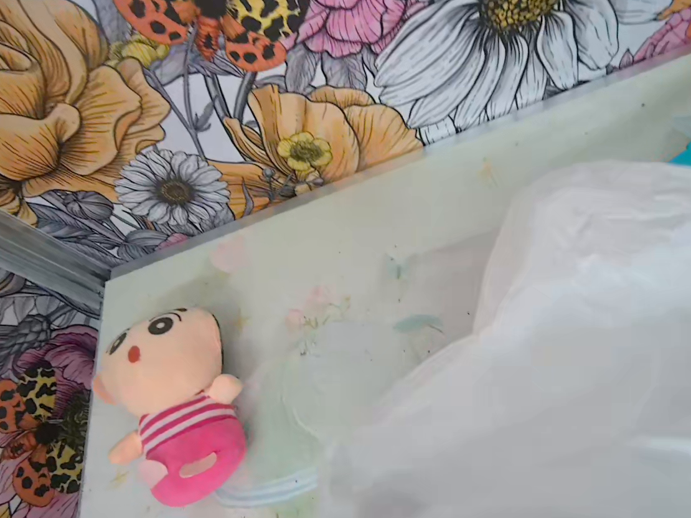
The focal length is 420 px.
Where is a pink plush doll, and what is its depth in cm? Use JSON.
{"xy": [160, 375], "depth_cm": 38.9}
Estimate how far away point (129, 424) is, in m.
0.471
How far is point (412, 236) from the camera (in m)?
0.475
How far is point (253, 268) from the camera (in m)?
0.515
